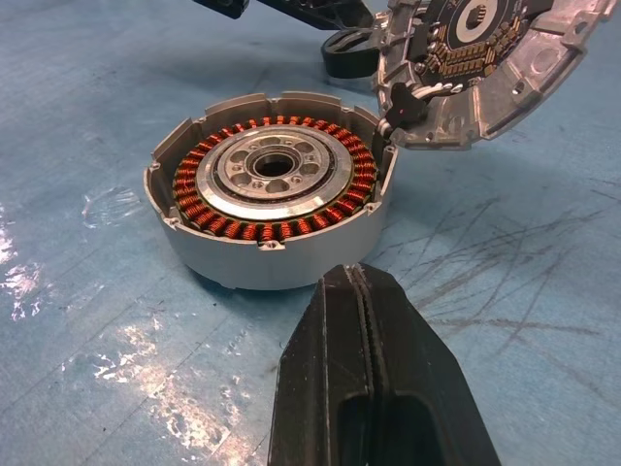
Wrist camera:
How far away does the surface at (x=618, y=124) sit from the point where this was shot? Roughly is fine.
8 inches

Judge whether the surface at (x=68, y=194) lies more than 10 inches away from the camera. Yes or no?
no

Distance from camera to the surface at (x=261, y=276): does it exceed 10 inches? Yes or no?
no

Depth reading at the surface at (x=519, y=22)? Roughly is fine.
4 inches

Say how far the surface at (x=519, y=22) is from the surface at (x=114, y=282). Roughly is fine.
7 inches

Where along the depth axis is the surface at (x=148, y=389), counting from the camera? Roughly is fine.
5 inches

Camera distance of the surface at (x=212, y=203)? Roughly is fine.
6 inches

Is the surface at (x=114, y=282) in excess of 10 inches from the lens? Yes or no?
no

